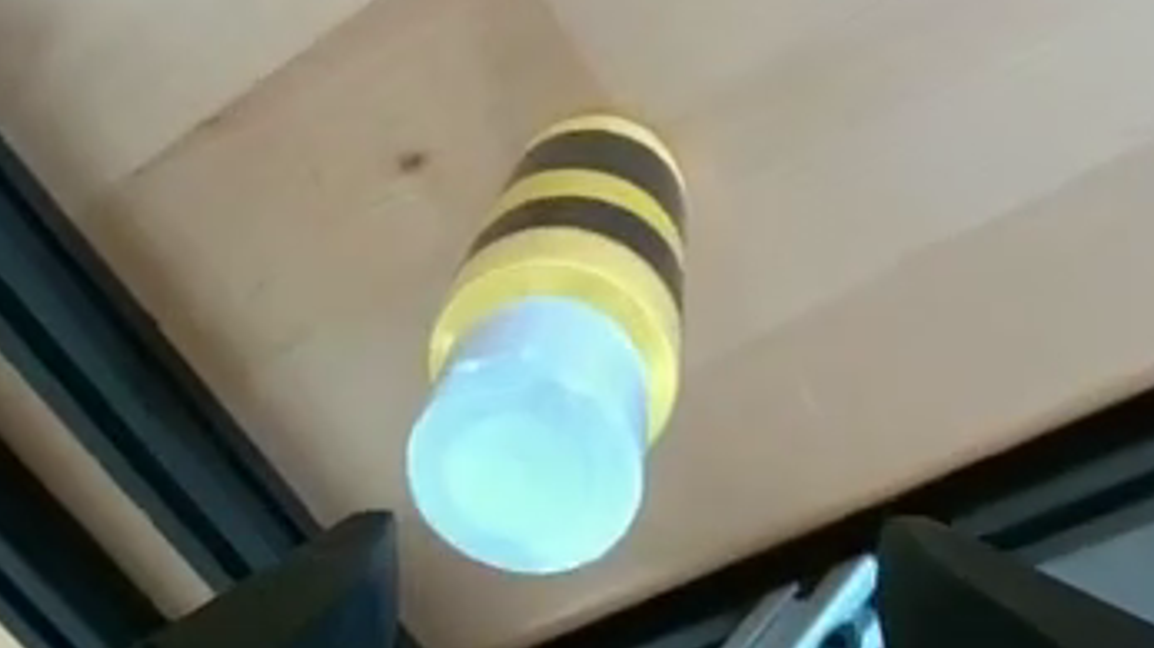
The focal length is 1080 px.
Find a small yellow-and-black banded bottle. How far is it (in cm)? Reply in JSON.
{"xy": [550, 360], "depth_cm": 12.1}
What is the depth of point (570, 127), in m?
0.195
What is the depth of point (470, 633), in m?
0.262
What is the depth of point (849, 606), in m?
0.229
